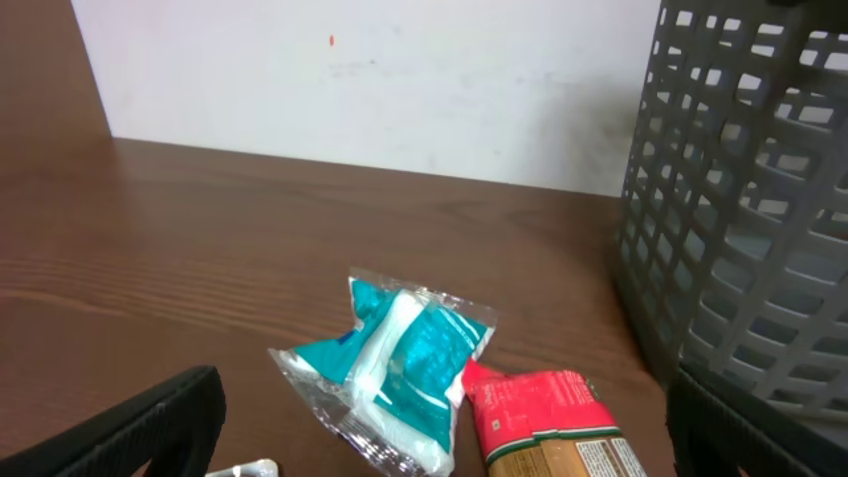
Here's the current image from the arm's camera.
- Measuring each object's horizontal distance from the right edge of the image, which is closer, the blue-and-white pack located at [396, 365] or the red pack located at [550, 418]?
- the red pack
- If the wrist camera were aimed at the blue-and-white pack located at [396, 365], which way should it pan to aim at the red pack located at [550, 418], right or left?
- right
